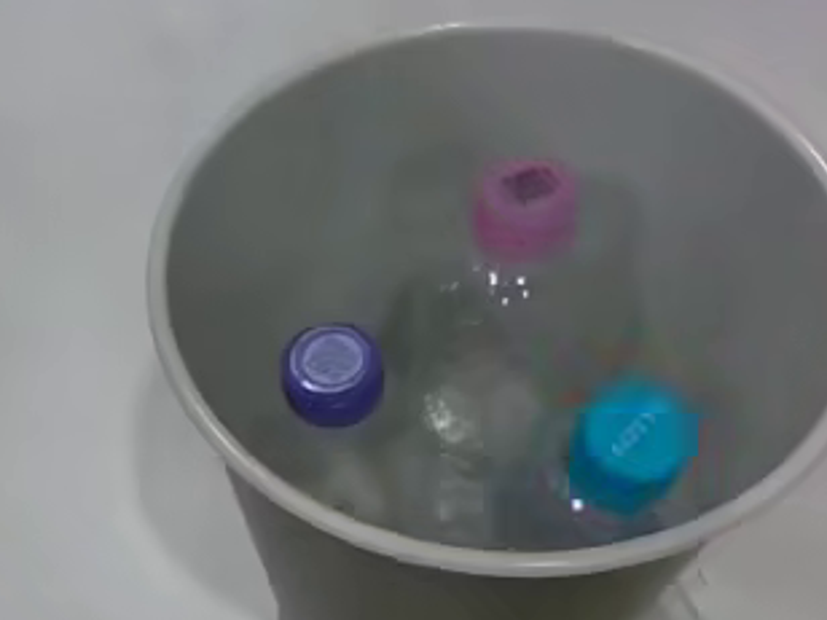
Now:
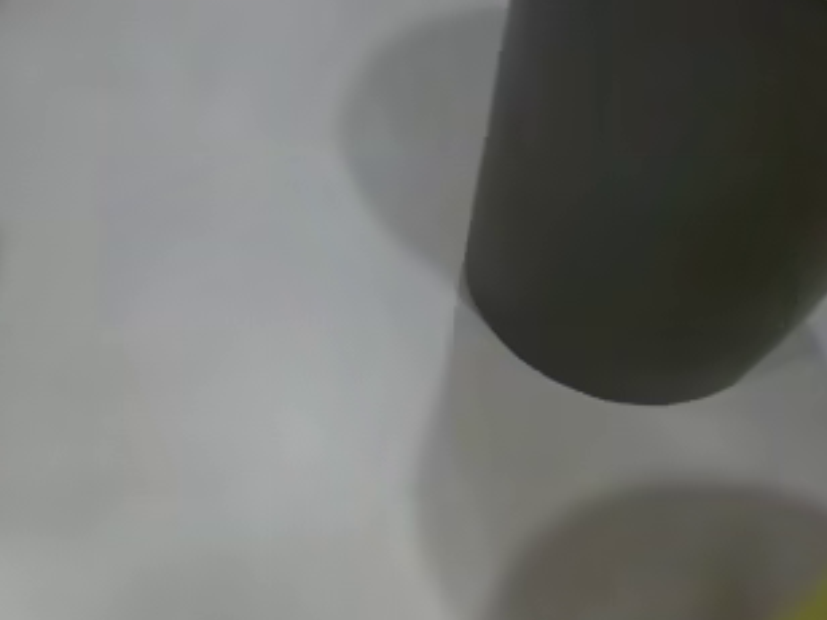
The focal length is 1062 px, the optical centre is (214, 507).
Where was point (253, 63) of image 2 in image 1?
[34, 412]
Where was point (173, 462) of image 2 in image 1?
out of view
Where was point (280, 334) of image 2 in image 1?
out of view
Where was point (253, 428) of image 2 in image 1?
out of view
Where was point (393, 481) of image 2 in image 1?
out of view
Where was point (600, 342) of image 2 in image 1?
out of view
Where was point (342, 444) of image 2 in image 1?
out of view
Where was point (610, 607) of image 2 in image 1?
out of view
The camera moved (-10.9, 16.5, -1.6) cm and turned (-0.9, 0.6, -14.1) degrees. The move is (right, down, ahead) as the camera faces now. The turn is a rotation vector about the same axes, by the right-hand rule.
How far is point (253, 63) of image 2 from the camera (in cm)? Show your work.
Match in image 1: (34, 412)
Lens distortion: small
Without the rotation = (34, 412) rotated by (0.9, -0.6, 14.1) degrees = (53, 353)
Parallax in y = 353 - 63 = 290 px
Pixels from centre = 353 - 507 = -154 px
Depth = (focal length · move down - pixels from centre · move ahead) / parallax = (1062 · 16.5 - (-154) · (-1.6)) / 290 = (17523 - 246.4) / 290 = 17276.6 / 290 = 59.6 cm
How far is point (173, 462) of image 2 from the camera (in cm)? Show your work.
Match in image 1: out of view, so can't triangulate
Depth by eye ≈ 46.7 cm
